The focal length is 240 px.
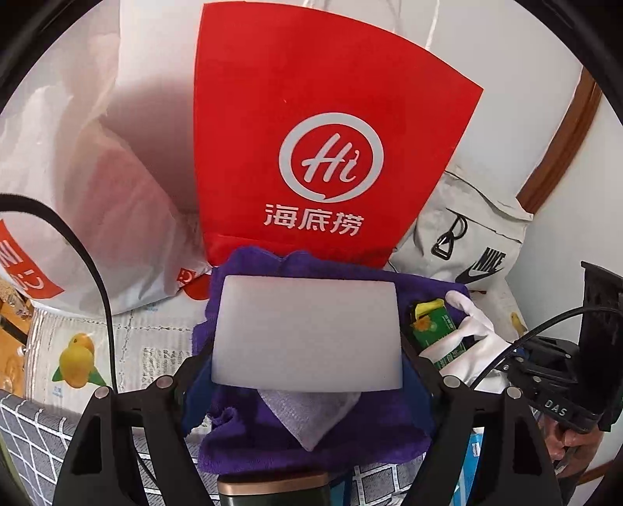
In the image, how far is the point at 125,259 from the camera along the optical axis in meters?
0.16

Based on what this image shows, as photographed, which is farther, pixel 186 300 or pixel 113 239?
pixel 186 300

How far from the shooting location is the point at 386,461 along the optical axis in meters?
0.16

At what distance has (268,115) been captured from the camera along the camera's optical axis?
0.14 metres

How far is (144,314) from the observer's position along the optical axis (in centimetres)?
21.5

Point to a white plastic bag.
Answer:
(97, 195)

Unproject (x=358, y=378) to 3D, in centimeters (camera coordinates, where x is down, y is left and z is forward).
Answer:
(4.4, -2.1, 8.9)

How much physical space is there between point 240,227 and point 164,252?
83 millimetres

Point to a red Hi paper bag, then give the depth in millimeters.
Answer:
(331, 156), 174 millimeters

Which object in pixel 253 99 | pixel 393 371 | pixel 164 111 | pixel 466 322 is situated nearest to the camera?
pixel 393 371

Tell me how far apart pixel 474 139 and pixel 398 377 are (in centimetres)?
43.6

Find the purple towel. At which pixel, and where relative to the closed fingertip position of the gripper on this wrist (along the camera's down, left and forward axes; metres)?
(272,447), offset (0.107, 0.028, 0.021)

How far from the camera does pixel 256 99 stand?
133mm

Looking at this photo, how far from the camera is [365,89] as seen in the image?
0.13 metres

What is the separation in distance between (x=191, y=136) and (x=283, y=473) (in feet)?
1.15

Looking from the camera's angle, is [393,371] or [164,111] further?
[164,111]

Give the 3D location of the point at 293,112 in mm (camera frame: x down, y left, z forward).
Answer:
(-112, 10, 143)

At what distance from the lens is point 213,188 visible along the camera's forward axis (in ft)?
0.63

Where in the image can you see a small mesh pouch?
[312, 417]

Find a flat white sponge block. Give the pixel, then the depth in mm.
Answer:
[308, 331], 96 mm

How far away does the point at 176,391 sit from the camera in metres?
0.07

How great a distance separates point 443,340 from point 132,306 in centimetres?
27.9
